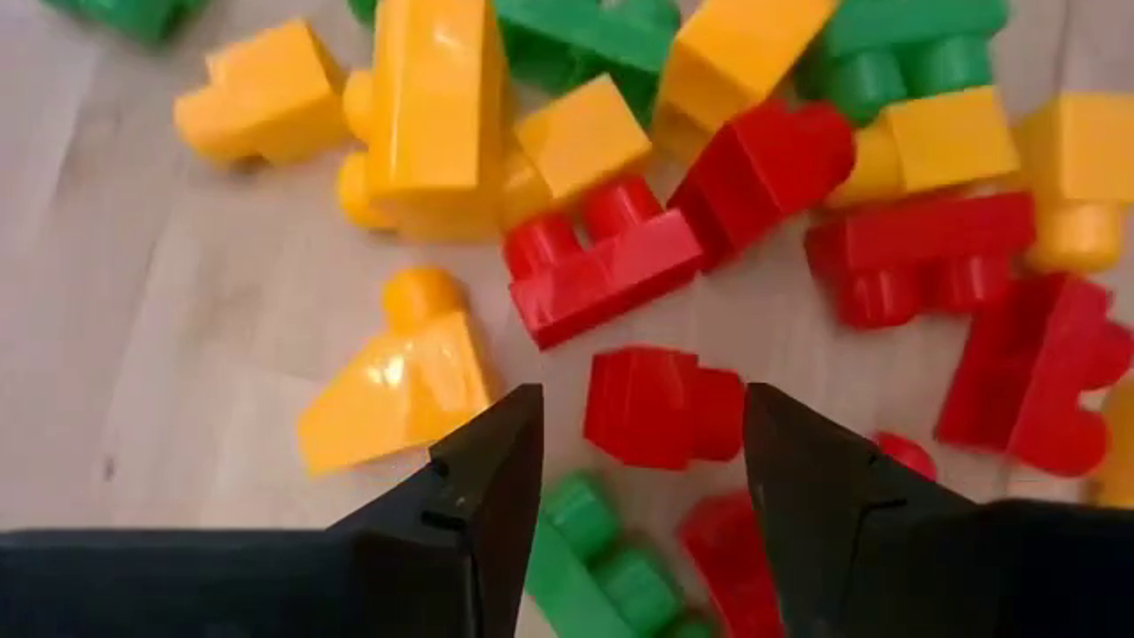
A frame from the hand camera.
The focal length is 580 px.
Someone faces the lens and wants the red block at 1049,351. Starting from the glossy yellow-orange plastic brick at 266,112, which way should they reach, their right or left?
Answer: left
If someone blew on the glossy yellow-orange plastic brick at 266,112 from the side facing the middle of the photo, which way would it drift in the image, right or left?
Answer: left
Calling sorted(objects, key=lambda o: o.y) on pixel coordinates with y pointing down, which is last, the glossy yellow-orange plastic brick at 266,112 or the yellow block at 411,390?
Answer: the yellow block
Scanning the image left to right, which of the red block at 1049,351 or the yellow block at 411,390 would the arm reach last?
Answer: the red block
